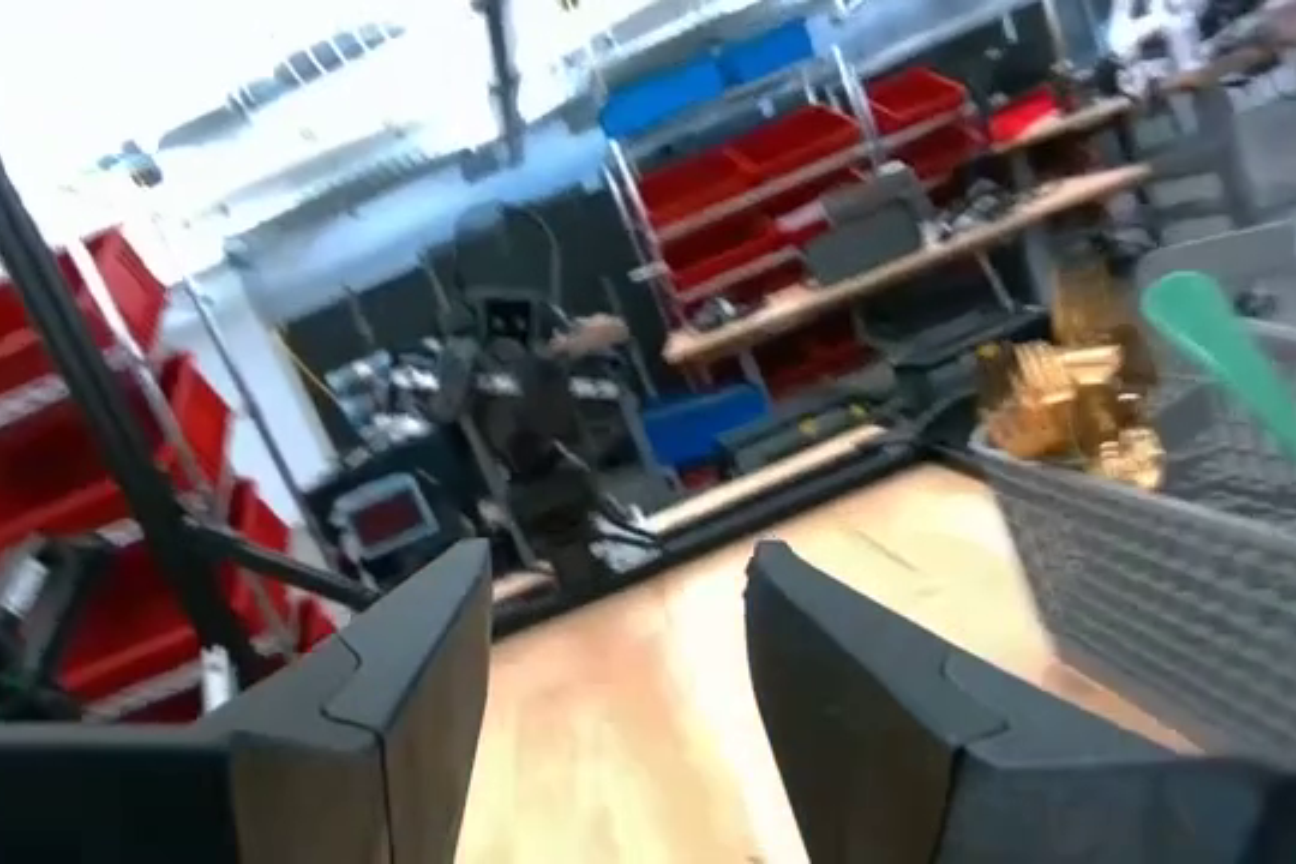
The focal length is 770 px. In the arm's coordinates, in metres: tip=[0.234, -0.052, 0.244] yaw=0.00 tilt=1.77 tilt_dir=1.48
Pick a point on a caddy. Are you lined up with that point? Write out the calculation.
Caddy: at (1194, 577)
Spot straight below the gripper: below the image
Gap right in the image ~ 0.205 m
Gap up in the image ~ 0.189 m
Image right, in the arm's axes = (cos(yaw), sin(yaw)) = (cos(0.00), sin(0.00)) = (1.000, 0.000)
Image up, in the arm's axes = (-sin(yaw), cos(yaw)) = (0.000, 1.000)
Move = gap right * image right + gap up * image up = 0.205 * (1.000, 0.000) + 0.189 * (0.000, 1.000) = (0.205, 0.189) m
Goal = tip + move = (0.234, -0.052) + (0.205, 0.189) = (0.439, 0.137) m
Length of the move = sqrt(0.205**2 + 0.189**2) = 0.279 m
Lined up (within 0.02 m)? 0.279 >= 0.02, so no
